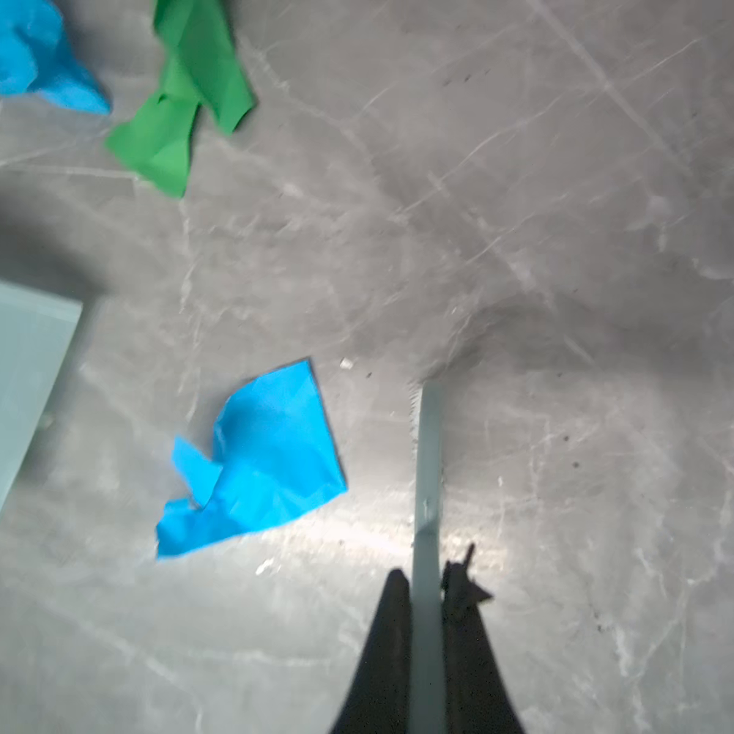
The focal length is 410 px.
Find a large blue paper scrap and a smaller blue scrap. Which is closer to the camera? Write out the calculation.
Large blue paper scrap: at (273, 475), depth ≈ 22.1 cm
Smaller blue scrap: at (16, 32), depth ≈ 18.8 cm
Comparison: 18.8 < 22.1
Answer: smaller blue scrap
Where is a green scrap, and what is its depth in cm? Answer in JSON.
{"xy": [203, 77], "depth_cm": 20.7}
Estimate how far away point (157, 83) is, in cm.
22.2
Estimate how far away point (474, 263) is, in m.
0.21
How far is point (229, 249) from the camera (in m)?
0.22
